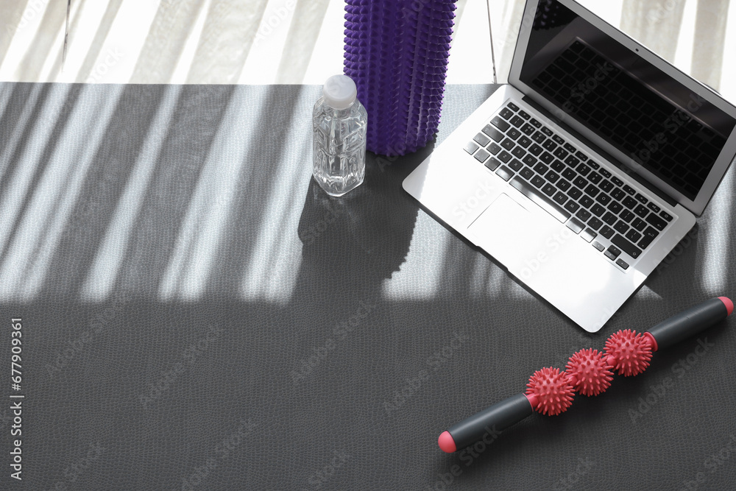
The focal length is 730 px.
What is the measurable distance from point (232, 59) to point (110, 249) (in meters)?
0.47

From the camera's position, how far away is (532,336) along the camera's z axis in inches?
41.3

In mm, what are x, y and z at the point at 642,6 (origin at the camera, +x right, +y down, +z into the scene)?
(543, -474, 1448)

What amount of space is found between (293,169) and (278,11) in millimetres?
454

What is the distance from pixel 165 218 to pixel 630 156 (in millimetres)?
721

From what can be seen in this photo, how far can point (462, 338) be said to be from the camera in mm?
1046

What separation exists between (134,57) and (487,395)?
2.91 feet

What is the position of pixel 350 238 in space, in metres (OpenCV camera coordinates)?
(-0.03, -0.01, 1.11)

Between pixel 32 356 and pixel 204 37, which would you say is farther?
pixel 204 37

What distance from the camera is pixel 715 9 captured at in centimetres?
144

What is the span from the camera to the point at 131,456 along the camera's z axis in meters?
0.96

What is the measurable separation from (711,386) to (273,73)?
0.90 meters

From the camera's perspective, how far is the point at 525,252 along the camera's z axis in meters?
1.09

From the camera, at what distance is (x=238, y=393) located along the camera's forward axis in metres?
1.00

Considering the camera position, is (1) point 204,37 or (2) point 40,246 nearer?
(2) point 40,246

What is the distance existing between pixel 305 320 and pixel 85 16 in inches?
31.7

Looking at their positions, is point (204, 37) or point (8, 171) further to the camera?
point (204, 37)

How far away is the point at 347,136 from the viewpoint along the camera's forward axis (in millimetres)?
1093

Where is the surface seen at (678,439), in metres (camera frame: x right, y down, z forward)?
(0.42, 0.26, 0.99)

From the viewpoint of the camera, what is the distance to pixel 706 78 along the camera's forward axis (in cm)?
137

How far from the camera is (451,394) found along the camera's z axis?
1.01 meters
